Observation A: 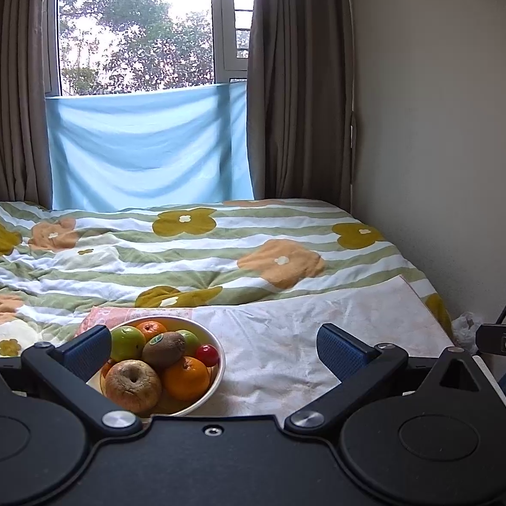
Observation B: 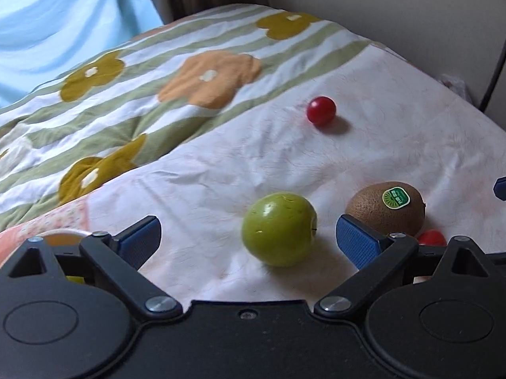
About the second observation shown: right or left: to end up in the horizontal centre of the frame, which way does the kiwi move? left
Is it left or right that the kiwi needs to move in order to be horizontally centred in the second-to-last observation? right
